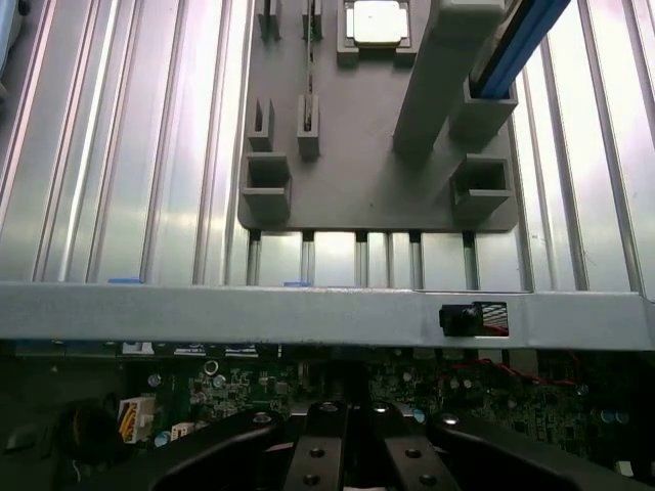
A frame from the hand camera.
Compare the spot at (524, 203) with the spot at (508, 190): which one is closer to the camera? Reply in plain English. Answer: Of the spot at (524, 203) and the spot at (508, 190), the camera is closer to the spot at (508, 190).
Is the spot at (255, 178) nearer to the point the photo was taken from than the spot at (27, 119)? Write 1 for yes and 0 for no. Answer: 1
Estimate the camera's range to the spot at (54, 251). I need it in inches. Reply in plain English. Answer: The spot at (54, 251) lies at roughly 11.7 inches from the camera.
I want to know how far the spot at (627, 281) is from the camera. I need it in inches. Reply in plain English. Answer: The spot at (627, 281) has a depth from the camera of 11.3 inches.
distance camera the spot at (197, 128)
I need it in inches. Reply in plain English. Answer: Judging by eye, the spot at (197, 128) is 12.8 inches from the camera.
